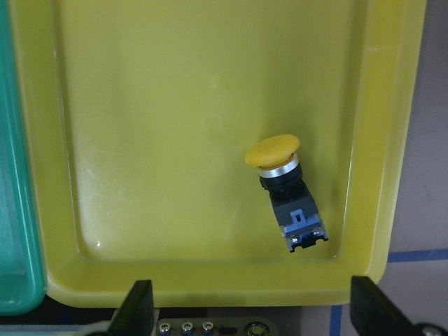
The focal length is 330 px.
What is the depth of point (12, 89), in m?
0.20
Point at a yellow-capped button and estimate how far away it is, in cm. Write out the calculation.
Location: (274, 150)
Edges: (245, 159), (299, 143)
Size in the image = sqrt((299 - 245)**2 + (159 - 143)**2) = 56 px
Physical size ~ 3.8 cm
Depth = focal length * physical size / size in the image = 330 * 3.8 / 56 = 22.4 cm
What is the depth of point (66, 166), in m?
0.24
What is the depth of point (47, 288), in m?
0.24
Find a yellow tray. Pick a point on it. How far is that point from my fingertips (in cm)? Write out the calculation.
Where the fingertips would meet: pixel (249, 285), depth ~ 16.0 cm
Yellow tray: pixel (150, 96), depth ~ 23.5 cm
Forward = object depth - fingertip depth = 23.5 - 16.0 = 7.5 cm
Right of the fingertips ~ -6.6 cm
Down from the fingertips ~ -10.9 cm
Distance = sqrt(forward**2 + right**2 + down**2) = sqrt(7.5**2 + (-6.6)**2 + (-10.9)**2) = 14.8 cm
